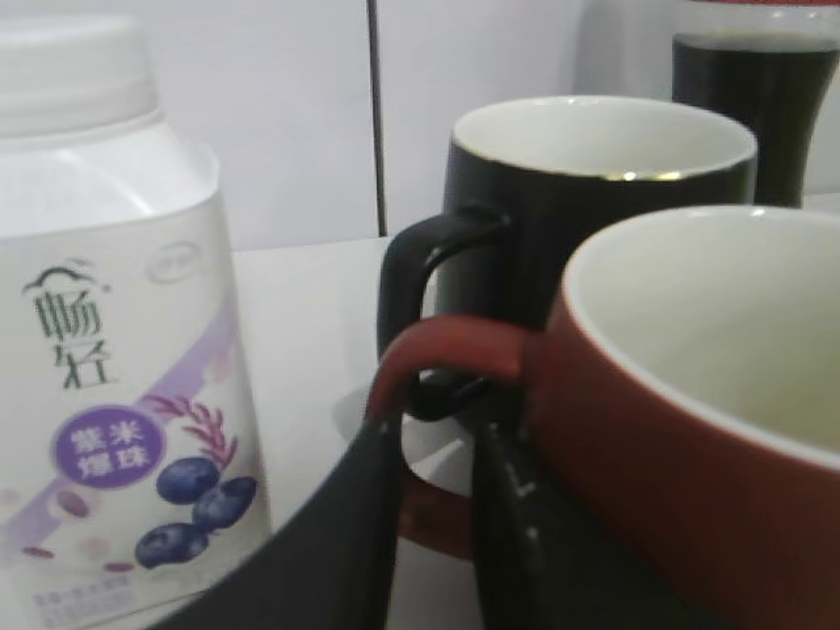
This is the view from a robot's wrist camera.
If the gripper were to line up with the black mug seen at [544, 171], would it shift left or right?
Right.
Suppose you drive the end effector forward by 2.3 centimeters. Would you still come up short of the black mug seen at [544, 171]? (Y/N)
Y.
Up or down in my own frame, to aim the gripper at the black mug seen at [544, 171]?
Up.
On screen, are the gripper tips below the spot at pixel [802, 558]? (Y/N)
N.
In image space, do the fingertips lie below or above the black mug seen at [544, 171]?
Below.
